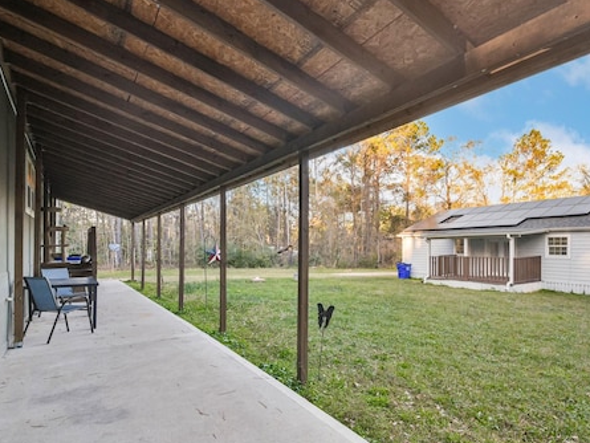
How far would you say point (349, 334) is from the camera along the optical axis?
540cm

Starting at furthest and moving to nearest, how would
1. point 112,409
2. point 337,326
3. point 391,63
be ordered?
point 337,326, point 112,409, point 391,63

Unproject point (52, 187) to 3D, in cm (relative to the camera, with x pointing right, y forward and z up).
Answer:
(-611, 1036, 81)

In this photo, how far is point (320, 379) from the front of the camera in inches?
138

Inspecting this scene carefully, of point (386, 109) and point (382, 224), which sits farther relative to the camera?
point (382, 224)

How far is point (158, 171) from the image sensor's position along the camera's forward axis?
19.9 ft

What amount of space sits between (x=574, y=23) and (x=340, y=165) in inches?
840

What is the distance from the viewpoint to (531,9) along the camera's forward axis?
5.20 feet

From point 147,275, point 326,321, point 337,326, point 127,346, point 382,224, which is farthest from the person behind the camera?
point 382,224

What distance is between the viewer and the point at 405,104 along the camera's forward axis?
2.23 m

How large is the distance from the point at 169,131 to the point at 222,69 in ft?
5.37

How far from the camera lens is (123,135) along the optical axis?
4786mm

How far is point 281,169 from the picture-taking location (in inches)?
157

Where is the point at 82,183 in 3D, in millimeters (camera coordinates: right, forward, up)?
(-4690, 9048, 807)

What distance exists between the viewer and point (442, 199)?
72.0ft

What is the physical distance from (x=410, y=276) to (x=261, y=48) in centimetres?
1357

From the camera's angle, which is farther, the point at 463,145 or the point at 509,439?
the point at 463,145

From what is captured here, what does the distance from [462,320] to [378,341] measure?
222cm

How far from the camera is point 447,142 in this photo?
2157cm

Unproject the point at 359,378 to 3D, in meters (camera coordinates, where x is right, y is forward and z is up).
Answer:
(0.64, 3.57, -1.54)

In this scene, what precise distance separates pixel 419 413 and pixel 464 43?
2548 mm

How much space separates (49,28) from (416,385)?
393 cm

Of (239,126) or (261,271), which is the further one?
(261,271)
